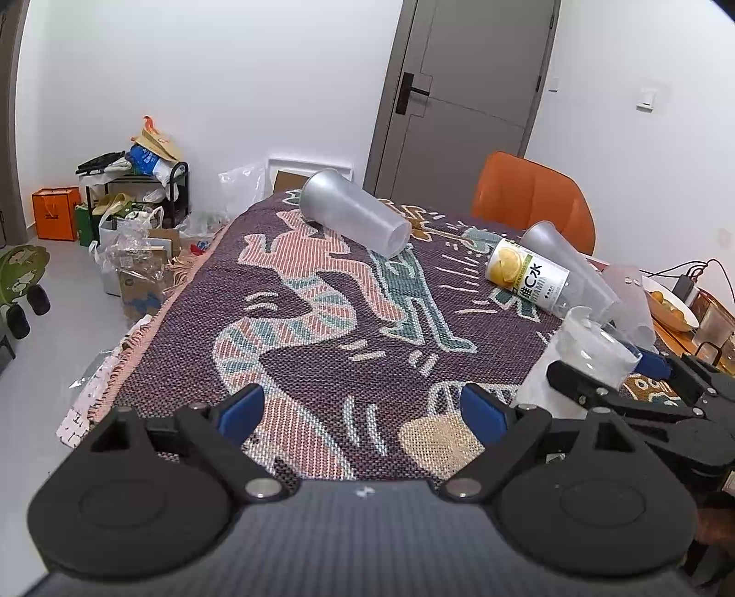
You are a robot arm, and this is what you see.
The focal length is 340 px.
Determine whether the spot at pixel [417, 438] is positioned farther from the camera than the spot at pixel [131, 424].
A) Yes B) No
A)
Please report the distance between the lens and the spot at pixel [147, 222].
A) 1.94 m B) 1.32 m C) 0.90 m
B)
How much depth separates the spot at pixel [151, 279] from the spot at pixel [120, 311]?
A) 0.17 m B) 0.25 m C) 0.36 m D) 0.12 m
A)
